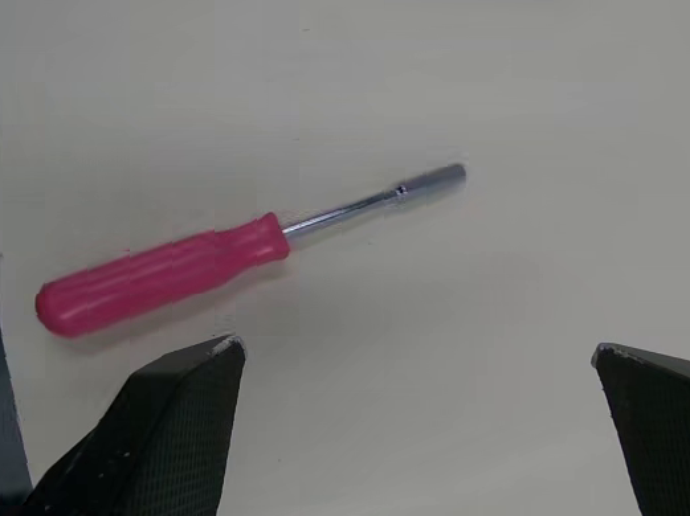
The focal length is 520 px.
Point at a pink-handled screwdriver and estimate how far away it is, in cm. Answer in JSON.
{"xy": [88, 301], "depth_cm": 16.3}
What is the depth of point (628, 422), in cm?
8.9
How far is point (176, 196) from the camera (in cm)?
18.8
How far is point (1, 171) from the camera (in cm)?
17.4
